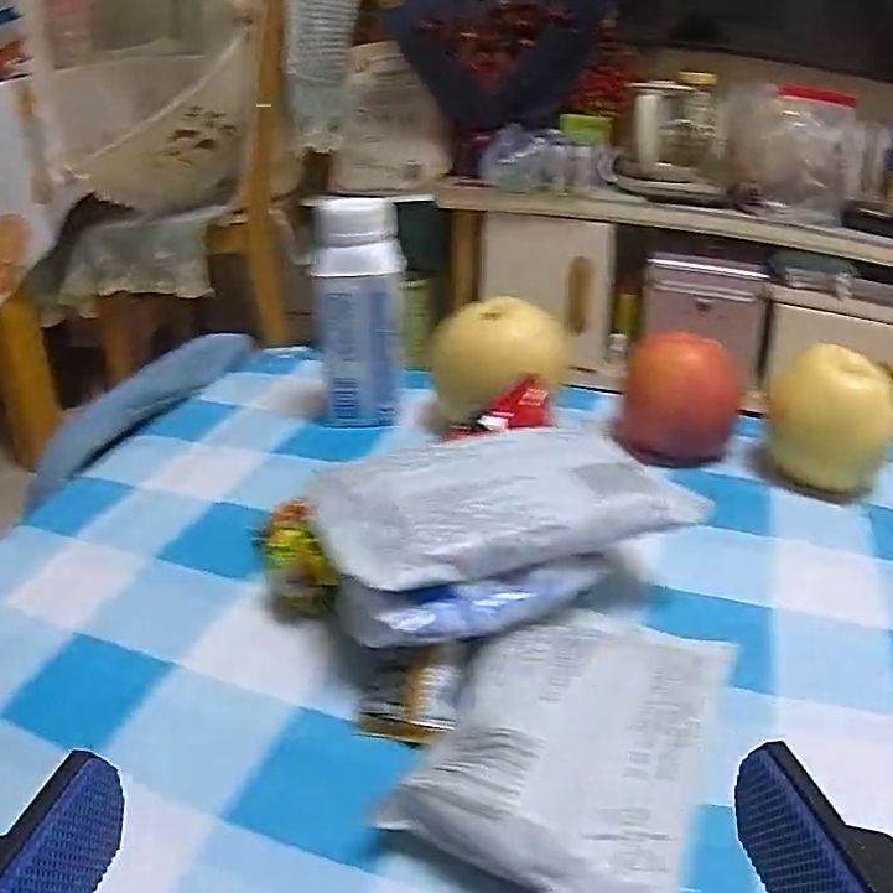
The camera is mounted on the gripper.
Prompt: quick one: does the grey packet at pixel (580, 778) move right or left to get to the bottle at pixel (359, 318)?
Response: left

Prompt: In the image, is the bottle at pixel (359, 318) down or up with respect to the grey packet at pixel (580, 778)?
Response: up

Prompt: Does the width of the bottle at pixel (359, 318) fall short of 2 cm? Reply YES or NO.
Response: NO

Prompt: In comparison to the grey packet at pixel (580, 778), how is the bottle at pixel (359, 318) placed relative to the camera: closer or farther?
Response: farther

